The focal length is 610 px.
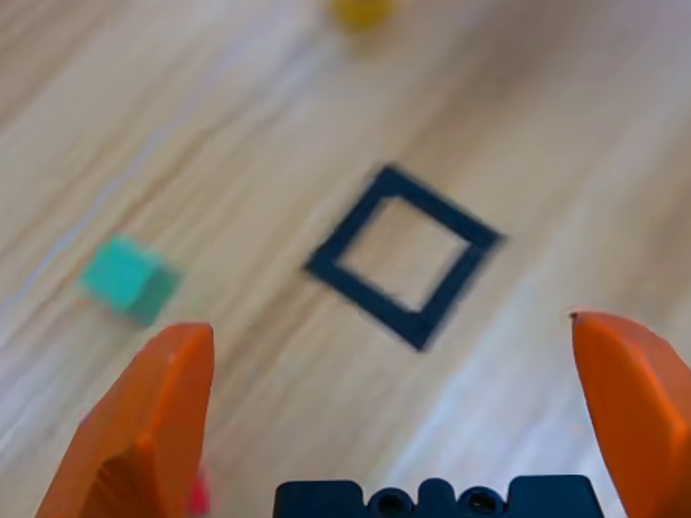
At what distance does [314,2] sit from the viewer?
0.502m

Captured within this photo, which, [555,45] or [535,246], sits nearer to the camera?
[535,246]

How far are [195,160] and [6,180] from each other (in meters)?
0.146

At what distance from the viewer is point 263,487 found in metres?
0.374

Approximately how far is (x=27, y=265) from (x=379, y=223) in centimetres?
25.6

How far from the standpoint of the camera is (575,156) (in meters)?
0.438

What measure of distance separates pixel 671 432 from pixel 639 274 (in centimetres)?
34.3

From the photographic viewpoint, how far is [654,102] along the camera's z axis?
448mm

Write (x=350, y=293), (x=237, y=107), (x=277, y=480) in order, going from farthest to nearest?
(x=237, y=107) → (x=350, y=293) → (x=277, y=480)

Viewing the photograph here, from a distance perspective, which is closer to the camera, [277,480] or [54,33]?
[277,480]

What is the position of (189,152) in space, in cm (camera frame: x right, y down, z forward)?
(-11.6, -7.9, 46.4)

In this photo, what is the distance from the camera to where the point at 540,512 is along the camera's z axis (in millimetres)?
75

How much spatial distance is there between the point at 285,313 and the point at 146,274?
9.3 centimetres

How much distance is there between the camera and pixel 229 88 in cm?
48.0

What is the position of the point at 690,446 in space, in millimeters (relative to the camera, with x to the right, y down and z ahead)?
(53, 29, 90)

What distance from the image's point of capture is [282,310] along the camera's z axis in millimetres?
415

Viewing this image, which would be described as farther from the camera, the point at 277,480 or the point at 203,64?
the point at 203,64

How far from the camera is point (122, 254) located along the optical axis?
39.3cm

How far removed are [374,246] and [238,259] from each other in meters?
0.096

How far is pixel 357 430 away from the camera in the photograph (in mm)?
382

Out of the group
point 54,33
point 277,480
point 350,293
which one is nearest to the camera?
point 277,480

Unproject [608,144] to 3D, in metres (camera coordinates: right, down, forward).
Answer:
(0.189, -0.082, 0.439)

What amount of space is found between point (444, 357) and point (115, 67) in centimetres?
34.4
